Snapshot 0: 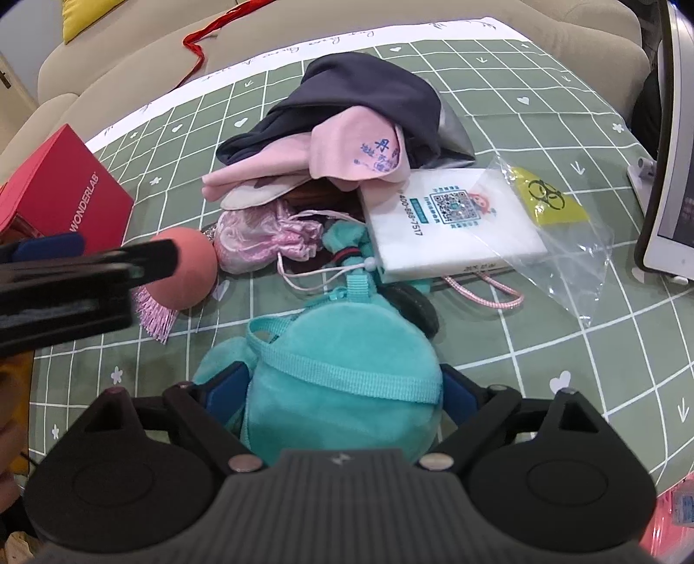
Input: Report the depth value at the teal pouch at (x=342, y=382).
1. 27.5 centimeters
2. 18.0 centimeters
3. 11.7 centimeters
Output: 3. 11.7 centimeters
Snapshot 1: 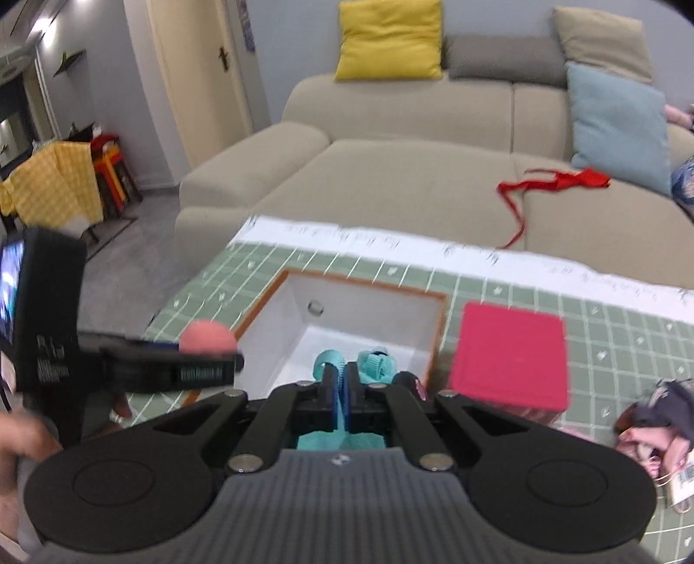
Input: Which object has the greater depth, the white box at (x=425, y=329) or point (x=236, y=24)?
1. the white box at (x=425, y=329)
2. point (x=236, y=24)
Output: 2. point (x=236, y=24)
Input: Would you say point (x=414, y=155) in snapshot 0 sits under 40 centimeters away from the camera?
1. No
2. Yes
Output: 2. Yes
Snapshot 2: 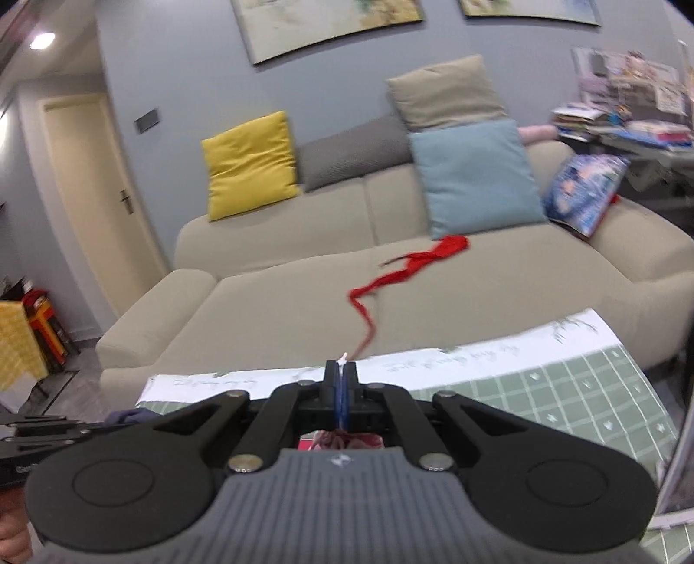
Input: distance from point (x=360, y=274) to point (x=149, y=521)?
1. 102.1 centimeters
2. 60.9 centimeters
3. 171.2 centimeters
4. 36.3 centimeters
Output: 1. 102.1 centimeters
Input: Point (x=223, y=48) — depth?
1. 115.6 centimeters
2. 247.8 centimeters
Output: 1. 115.6 centimeters
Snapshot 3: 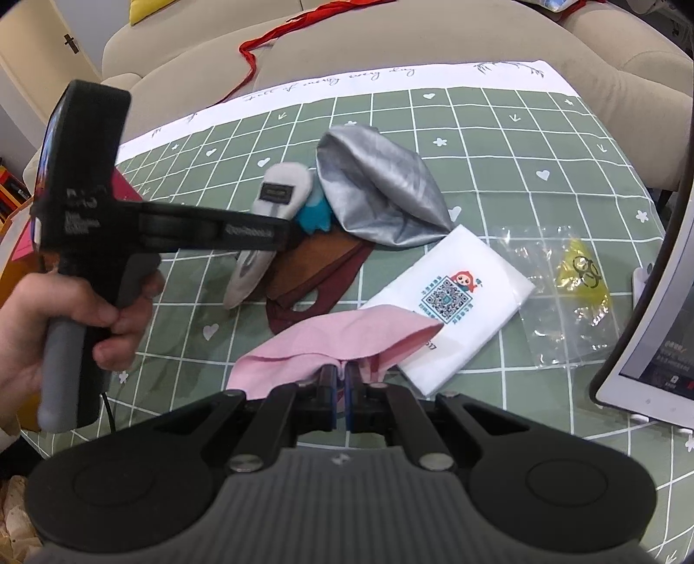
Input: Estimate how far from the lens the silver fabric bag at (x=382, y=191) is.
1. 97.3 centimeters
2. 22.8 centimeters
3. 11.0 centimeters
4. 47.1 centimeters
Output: 2. 22.8 centimeters
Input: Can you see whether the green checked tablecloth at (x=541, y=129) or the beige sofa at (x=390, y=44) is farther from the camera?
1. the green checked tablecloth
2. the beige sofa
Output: 2. the beige sofa
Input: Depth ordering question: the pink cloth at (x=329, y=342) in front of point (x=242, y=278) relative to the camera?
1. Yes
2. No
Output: 1. Yes
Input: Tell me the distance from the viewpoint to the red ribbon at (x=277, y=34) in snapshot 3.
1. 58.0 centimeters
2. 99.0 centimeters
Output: 1. 58.0 centimeters
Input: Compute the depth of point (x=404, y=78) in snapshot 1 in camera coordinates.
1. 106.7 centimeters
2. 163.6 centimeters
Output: 1. 106.7 centimeters
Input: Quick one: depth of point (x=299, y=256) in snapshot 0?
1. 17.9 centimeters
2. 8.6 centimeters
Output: 1. 17.9 centimeters
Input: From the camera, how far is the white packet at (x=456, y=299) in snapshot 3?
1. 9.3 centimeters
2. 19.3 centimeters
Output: 2. 19.3 centimeters
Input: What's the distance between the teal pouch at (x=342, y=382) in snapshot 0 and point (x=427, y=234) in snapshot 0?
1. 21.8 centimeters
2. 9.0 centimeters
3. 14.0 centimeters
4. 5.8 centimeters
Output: 2. 9.0 centimeters
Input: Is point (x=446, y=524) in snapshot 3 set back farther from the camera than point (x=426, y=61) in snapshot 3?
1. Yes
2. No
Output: 2. No
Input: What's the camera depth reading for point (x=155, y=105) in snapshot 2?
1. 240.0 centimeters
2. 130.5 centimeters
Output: 2. 130.5 centimeters
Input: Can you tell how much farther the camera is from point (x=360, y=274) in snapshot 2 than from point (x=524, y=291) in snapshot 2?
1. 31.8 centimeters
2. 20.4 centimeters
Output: 1. 31.8 centimeters
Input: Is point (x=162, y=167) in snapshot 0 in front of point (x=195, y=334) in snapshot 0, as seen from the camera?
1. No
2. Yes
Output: 1. No
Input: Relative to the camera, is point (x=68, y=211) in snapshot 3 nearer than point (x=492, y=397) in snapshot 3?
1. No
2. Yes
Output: 2. Yes
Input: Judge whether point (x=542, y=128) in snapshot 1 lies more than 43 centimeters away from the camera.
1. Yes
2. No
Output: 1. Yes
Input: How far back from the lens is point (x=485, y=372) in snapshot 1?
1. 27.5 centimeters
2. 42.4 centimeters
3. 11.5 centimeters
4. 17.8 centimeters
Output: 1. 27.5 centimeters
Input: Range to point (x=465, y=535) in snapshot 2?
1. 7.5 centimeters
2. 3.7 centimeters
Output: 2. 3.7 centimeters
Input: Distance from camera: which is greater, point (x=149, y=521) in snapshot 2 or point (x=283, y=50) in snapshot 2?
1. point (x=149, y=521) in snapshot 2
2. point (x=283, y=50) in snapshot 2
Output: 2. point (x=283, y=50) in snapshot 2
